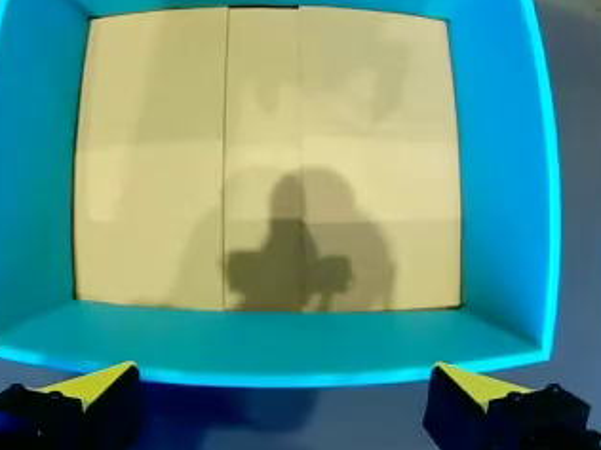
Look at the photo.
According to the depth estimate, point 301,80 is 34 centimetres from the camera.
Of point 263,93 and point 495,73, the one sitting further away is point 263,93.
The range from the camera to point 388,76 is 34 centimetres.
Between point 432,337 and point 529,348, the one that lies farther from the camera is point 432,337.
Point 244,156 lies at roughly 34 centimetres from the camera.
